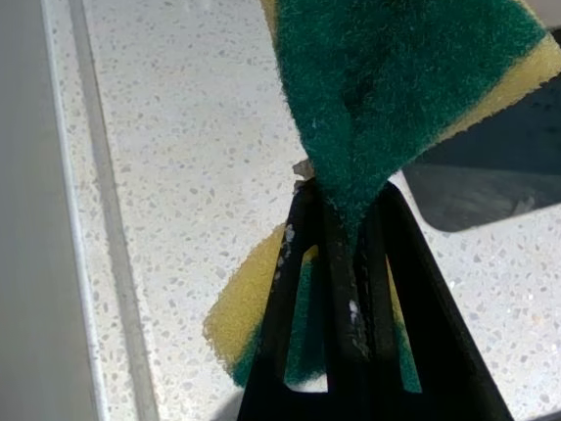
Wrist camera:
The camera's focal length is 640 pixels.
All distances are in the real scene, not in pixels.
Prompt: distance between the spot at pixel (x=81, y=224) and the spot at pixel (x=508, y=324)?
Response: about 22.0 centimeters

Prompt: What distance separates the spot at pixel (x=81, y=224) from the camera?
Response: about 33.1 centimeters

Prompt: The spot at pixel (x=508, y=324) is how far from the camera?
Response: about 30.7 centimeters

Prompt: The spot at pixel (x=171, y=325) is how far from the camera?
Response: about 31.6 centimeters

